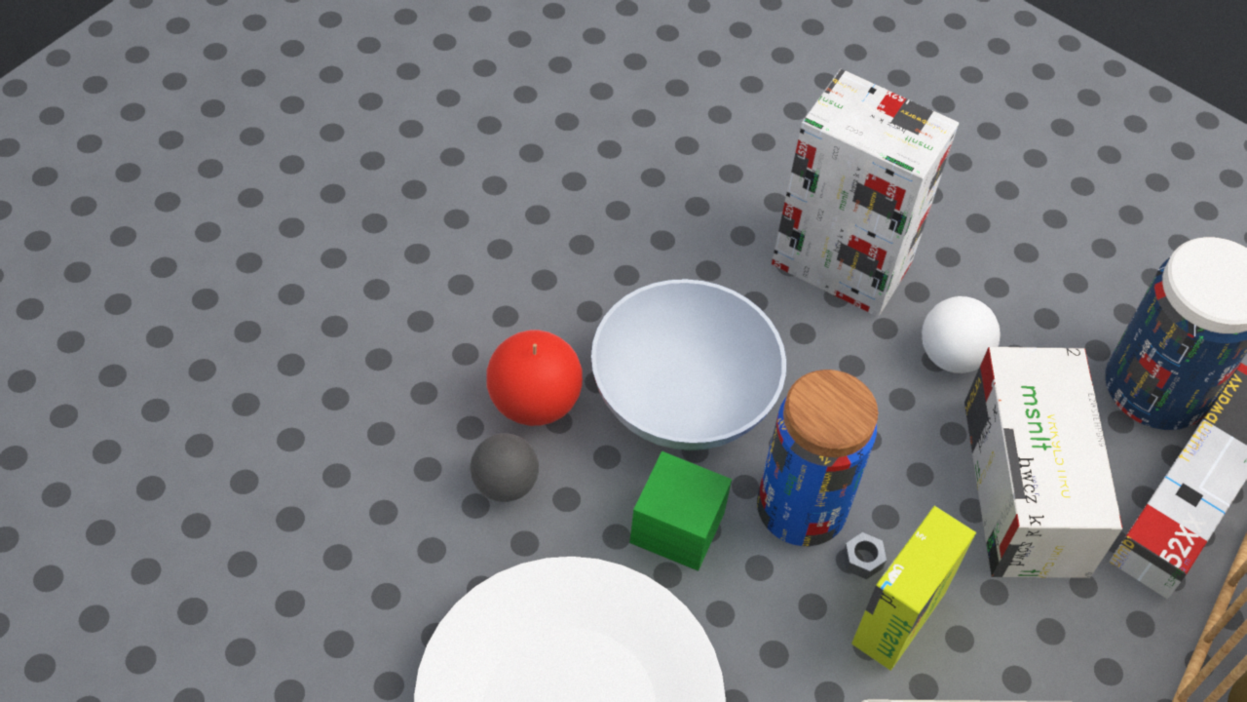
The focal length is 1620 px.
What depth does the camera see point (1001, 365) at? Report lengths in inches.
44.5 inches or so.
How much distance separates the camera from the box near (912, 587)? Report lengths in inches.
It's roughly 39.9 inches from the lens.
What's the camera depth reading for the bowl near (688, 364)? Report lengths in inches.
47.4 inches.
Range to the ball near (960, 333)? Report lengths in inches.
The depth is 46.2 inches.
I'd like the distance from the camera to the jar near (816, 457). Report lengths in inches.
40.5 inches, roughly.
distance point (646, 696) and the jar near (816, 457)
Report lengths in inches.
The distance is about 7.6 inches.
Measure the straight-line distance from the bowl near (688, 364) to the ball near (960, 333). Report lengths in inches.
Roughly 7.8 inches in a straight line.
